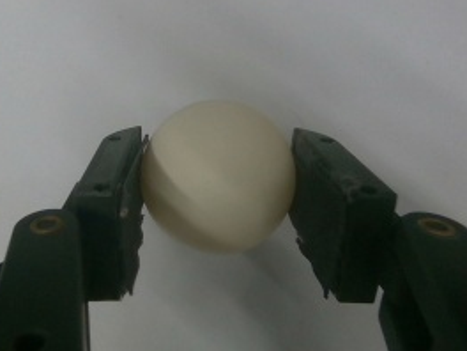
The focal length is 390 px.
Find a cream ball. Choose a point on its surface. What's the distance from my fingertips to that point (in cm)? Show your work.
Where the fingertips would meet: pixel (208, 162), depth ≈ 11.2 cm
Cream ball: pixel (216, 172), depth ≈ 8.9 cm
Forward = object depth − fingertip depth = 8.9 − 11.2 = -2.3 cm
Right of the fingertips ≈ 0.0 cm
Down from the fingertips ≈ 0.1 cm
Distance = √(forward² + right² + down²) = √((-2.3)² + 0.0² + 0.1²) = 2.3 cm
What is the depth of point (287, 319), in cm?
13.5
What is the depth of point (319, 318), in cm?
13.4
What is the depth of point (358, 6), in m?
0.169
